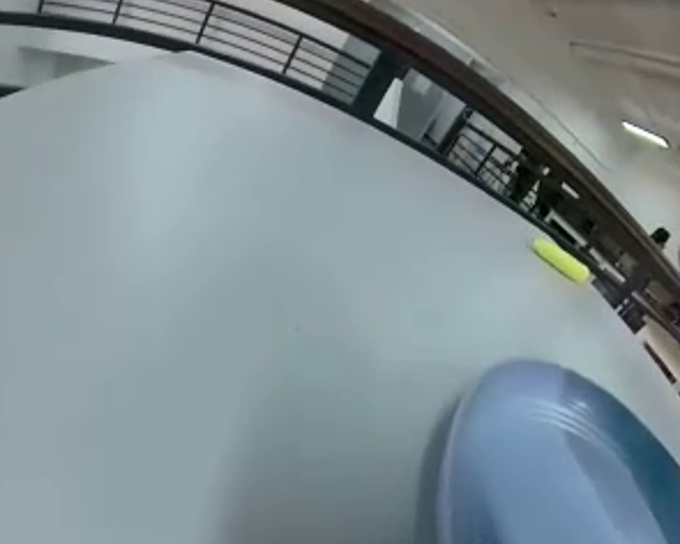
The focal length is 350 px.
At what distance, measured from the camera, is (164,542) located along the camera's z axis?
7.9cm

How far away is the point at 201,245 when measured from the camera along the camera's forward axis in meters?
0.20

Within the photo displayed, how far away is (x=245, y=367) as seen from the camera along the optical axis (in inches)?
5.73

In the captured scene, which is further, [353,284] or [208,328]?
[353,284]

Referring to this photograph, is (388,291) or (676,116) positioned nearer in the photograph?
(388,291)

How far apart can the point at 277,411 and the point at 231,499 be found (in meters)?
0.04

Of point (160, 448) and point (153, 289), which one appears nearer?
point (160, 448)

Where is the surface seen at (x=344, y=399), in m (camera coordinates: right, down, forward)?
(0.000, 0.056, 0.150)

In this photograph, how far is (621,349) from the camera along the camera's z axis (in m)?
0.44

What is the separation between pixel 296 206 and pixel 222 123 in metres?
0.18

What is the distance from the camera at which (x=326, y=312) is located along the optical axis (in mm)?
198

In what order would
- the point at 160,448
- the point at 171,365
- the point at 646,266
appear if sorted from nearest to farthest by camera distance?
the point at 160,448 < the point at 171,365 < the point at 646,266

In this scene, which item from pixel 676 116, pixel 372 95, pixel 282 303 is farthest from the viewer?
pixel 676 116

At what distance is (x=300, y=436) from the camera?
0.12 meters

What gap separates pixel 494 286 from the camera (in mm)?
356

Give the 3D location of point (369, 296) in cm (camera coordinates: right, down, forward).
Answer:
(1.9, 1.5, 23.2)

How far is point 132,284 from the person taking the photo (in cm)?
16.0

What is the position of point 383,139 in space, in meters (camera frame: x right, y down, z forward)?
(0.079, -0.272, 0.736)

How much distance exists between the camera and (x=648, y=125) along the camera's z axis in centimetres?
441.9

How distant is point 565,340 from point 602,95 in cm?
652.3

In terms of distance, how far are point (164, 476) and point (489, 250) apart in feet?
1.50

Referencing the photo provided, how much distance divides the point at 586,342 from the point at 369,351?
354mm

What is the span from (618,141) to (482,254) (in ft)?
21.57
